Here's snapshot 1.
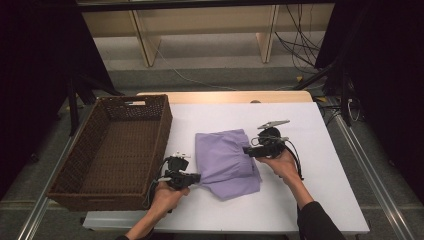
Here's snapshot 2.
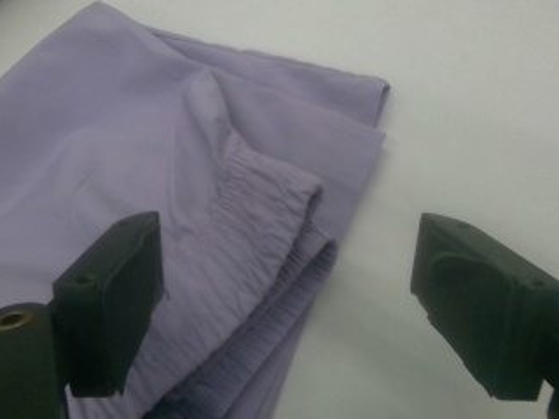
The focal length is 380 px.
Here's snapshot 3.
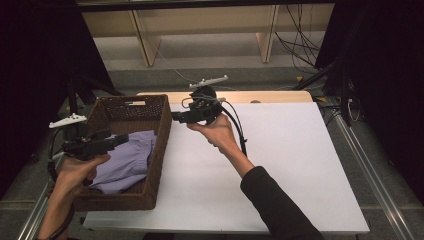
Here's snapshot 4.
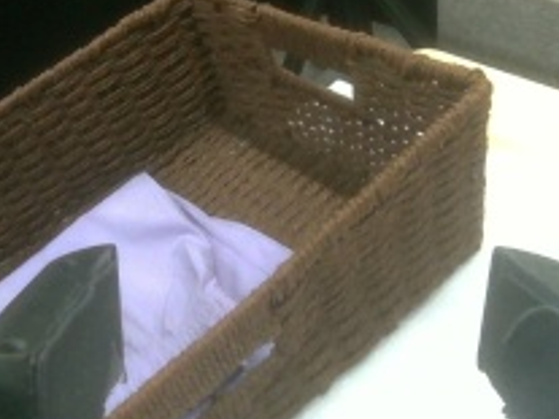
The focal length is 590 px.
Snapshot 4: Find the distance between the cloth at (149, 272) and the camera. ~39.1 cm
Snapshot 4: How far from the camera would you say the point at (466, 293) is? ~34.7 cm
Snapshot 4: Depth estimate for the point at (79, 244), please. ~42.0 cm
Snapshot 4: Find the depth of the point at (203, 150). ~48.9 cm
